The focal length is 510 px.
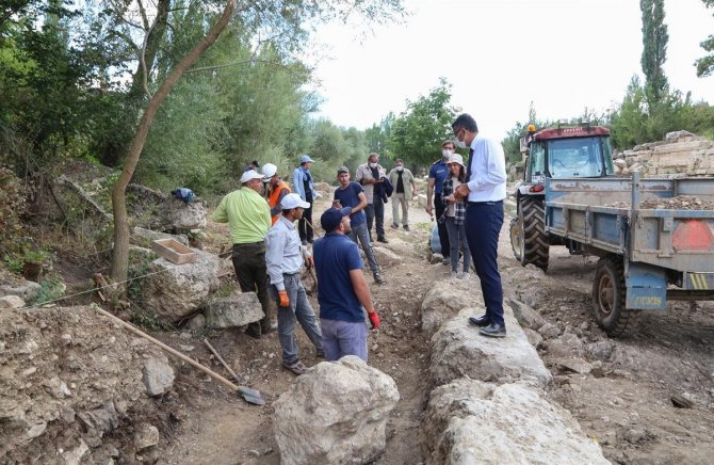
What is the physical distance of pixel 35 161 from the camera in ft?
18.8

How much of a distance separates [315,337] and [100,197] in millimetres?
3636

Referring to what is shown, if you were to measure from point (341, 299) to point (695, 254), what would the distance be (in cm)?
323

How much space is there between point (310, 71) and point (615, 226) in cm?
407

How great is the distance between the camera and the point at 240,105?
58.1 ft

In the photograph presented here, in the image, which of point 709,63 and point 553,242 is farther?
point 709,63

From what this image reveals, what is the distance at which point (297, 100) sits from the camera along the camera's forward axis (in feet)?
74.3

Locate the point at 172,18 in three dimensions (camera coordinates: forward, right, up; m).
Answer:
(8.11, -2.91, 3.36)

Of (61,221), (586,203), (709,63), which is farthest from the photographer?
(709,63)

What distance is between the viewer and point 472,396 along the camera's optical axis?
2.92 meters

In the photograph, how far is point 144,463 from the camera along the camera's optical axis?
11.6 feet

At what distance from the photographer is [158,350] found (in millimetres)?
4230

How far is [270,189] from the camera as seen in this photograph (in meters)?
7.00

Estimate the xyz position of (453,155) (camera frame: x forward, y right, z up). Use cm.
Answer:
(643, 120, 96)

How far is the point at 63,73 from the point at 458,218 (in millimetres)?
5367

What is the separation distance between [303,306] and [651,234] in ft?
10.7

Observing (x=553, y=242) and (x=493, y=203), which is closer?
(x=493, y=203)

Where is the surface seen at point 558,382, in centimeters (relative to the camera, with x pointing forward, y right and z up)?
(397, 156, -115)

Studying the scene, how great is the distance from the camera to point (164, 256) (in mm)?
5305

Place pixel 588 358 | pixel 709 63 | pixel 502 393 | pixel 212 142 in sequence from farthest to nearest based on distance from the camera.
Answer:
pixel 709 63, pixel 212 142, pixel 588 358, pixel 502 393

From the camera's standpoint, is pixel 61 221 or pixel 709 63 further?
pixel 709 63

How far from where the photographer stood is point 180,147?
10.0 meters

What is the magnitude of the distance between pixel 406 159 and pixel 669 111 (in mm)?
15503
